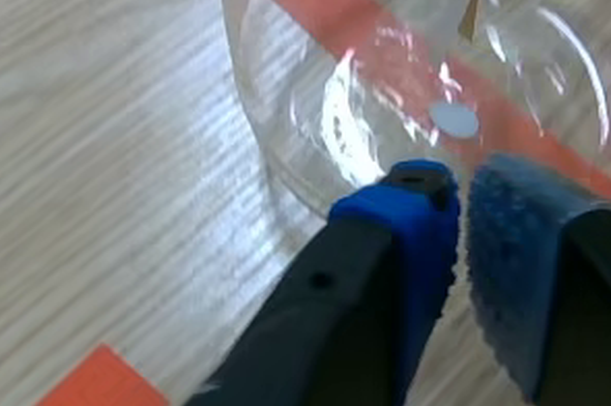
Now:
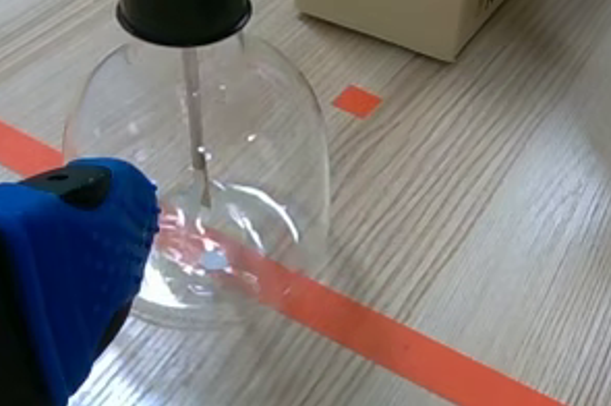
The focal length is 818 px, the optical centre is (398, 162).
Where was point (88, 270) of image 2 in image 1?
on the gripper
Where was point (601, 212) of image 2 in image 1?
out of view
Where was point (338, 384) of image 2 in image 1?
out of view
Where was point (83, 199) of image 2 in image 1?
on the gripper
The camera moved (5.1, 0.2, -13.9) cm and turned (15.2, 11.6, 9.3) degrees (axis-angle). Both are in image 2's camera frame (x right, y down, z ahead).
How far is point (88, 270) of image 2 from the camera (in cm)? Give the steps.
Match in image 1: it moves with the camera, so can't triangulate
Depth by eye ≈ 9.7 cm
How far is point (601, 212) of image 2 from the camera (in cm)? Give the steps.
Match in image 1: out of view, so can't triangulate
Depth by eye ≈ 35.8 cm
